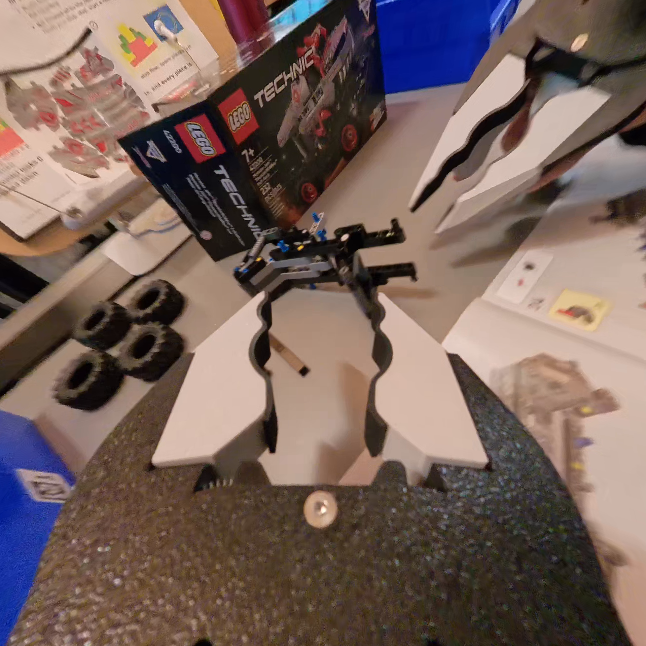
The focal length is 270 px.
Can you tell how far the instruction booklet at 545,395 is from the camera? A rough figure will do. Approximately 14 cm.
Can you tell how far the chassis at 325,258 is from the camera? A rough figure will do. Approximately 22 cm.
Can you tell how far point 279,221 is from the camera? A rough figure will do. Approximately 31 cm.
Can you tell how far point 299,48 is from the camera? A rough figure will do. Approximately 25 cm.
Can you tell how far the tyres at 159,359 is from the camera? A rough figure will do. Approximately 24 cm.
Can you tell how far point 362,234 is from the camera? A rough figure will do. Approximately 18 cm.
